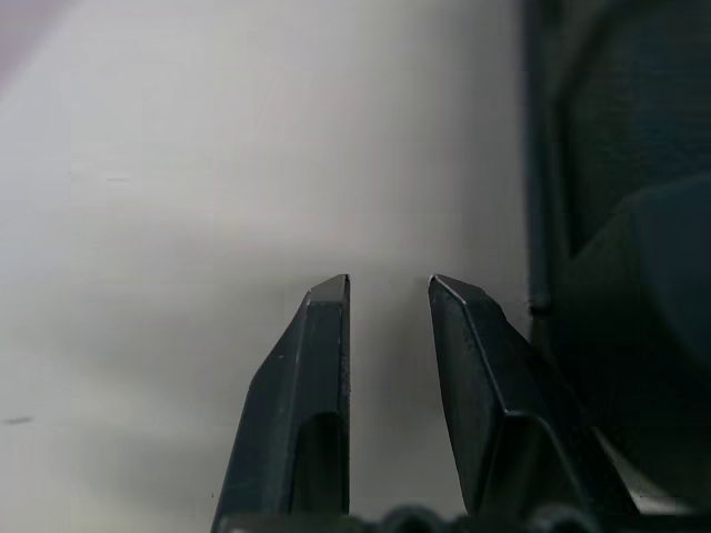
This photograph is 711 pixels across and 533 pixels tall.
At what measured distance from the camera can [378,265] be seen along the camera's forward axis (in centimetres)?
10.7

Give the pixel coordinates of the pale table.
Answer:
(223, 168)

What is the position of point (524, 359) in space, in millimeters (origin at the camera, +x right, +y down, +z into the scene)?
(26, 14, 66)

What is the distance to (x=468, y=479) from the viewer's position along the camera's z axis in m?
0.071

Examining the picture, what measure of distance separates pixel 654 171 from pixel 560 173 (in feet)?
0.085

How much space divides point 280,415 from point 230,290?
5.5 cm

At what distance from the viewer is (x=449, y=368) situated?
8.0 centimetres

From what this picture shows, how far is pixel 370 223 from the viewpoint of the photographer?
0.365 feet

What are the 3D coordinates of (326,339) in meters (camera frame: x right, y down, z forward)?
(-0.004, 0.011, 0.069)

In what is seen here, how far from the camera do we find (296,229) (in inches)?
4.46

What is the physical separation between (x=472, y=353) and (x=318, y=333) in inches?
0.95

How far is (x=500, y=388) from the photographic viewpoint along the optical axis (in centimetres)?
6.0

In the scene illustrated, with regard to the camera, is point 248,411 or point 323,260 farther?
point 323,260

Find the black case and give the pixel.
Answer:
[623,221]

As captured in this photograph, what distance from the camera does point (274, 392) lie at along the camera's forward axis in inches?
2.51

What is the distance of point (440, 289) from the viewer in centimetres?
8.4

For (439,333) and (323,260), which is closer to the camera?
(439,333)

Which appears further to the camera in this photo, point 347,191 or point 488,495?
point 347,191

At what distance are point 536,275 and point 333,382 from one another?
0.051 meters
